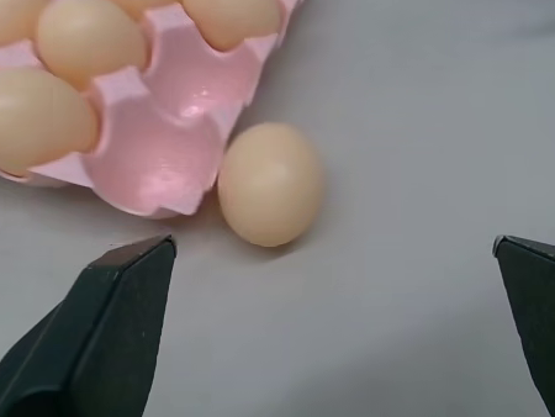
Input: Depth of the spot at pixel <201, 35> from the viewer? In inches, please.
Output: about 8.5 in
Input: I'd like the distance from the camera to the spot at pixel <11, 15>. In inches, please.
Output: about 7.6 in
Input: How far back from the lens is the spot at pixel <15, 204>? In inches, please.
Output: about 7.3 in
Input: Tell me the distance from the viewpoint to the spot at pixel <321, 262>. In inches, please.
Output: about 7.0 in
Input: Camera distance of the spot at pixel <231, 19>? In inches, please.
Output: about 8.2 in
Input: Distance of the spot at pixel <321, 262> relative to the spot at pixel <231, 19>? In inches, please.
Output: about 4.4 in
